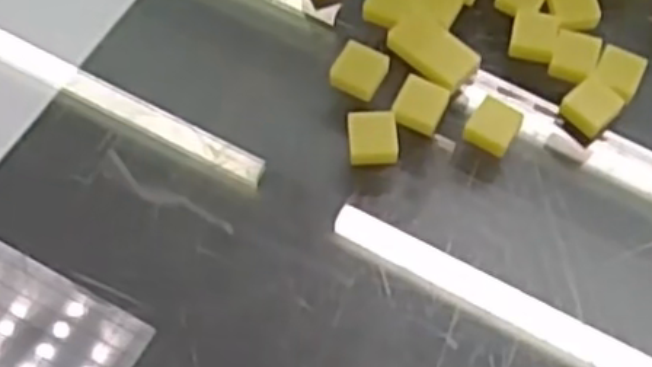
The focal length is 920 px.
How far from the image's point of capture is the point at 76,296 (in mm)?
2450

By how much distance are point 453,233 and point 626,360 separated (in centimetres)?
28.1

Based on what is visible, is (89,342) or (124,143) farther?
(89,342)

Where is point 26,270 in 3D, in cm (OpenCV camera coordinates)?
(-78.0, 22.7, 244.4)

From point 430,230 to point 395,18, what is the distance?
87.0 cm

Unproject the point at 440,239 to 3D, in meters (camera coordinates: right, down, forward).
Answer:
(0.135, 0.066, 1.074)

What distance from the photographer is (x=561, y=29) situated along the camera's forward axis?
0.703 feet

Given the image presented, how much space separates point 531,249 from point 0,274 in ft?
5.795

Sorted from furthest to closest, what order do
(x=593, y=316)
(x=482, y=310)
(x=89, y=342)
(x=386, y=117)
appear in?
(x=89, y=342)
(x=593, y=316)
(x=482, y=310)
(x=386, y=117)

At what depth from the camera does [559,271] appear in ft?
3.457

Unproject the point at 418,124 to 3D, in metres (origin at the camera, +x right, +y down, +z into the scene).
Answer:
(0.021, -0.013, 0.205)

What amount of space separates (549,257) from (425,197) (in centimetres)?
16.0

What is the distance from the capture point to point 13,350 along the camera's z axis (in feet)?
7.985

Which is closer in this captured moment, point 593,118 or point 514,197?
point 593,118

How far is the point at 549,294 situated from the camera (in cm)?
105.9

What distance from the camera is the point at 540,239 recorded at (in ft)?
3.475

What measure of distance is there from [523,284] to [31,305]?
1.716 m

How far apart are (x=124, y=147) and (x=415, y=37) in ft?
2.571

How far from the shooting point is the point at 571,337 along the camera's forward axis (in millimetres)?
860

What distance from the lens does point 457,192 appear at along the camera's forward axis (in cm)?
106.4

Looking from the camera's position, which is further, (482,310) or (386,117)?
(482,310)

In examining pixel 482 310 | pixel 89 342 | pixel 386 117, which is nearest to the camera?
pixel 386 117

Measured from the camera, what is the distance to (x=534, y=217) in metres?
1.056
